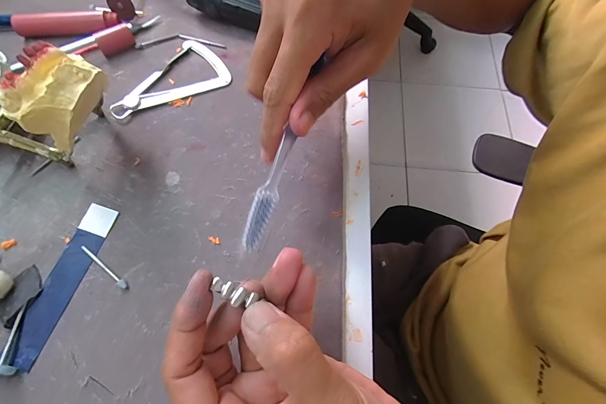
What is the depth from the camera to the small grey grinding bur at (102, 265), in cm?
20.7
